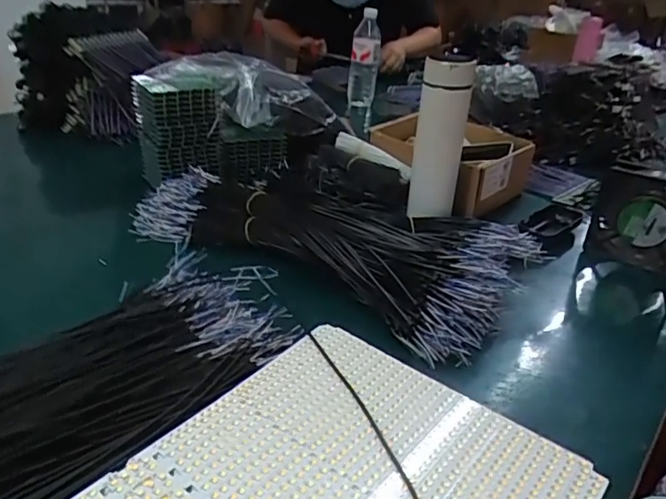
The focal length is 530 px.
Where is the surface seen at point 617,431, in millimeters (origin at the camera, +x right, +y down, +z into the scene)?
(234, 150, 438)

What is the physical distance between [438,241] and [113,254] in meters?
0.39

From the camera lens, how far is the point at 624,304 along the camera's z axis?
0.67 metres

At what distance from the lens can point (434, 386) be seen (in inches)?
16.33

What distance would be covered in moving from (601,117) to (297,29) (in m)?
1.52

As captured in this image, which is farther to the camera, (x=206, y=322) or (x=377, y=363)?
(x=206, y=322)

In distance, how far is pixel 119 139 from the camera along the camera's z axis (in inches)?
41.02

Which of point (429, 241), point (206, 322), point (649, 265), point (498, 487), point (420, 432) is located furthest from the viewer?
point (649, 265)

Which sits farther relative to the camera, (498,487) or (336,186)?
(336,186)

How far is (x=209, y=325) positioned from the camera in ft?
1.64

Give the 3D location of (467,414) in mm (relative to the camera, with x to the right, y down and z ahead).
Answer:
(98, 121, 389)

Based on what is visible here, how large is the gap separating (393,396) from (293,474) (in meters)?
0.10

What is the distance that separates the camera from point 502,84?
1.15m

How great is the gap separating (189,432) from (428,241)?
0.35m

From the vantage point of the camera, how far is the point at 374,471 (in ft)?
1.12

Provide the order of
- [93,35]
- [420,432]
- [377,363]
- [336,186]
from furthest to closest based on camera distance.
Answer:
1. [93,35]
2. [336,186]
3. [377,363]
4. [420,432]

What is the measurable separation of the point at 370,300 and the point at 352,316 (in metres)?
0.03

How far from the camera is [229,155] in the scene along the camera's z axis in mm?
844

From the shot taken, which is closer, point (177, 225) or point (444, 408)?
point (444, 408)

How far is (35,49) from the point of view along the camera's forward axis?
1.03 metres

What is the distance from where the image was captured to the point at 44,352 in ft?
1.35

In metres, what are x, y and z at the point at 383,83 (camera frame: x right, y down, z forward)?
(0.161, -0.534, 1.704)

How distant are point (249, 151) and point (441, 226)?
0.35 m
